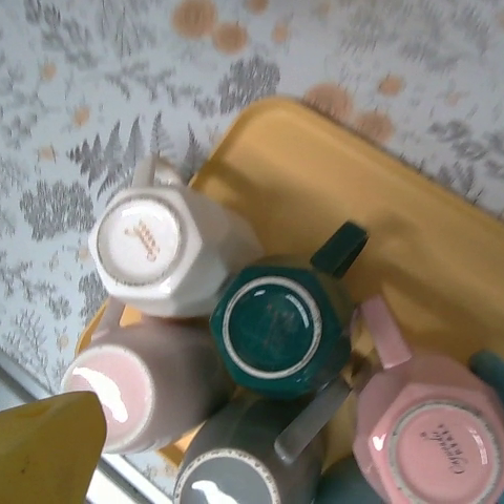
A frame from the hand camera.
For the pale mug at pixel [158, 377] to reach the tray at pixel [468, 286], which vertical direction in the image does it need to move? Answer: up
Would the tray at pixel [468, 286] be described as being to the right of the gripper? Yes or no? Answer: yes
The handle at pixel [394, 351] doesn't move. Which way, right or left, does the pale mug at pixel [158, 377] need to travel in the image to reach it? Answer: right
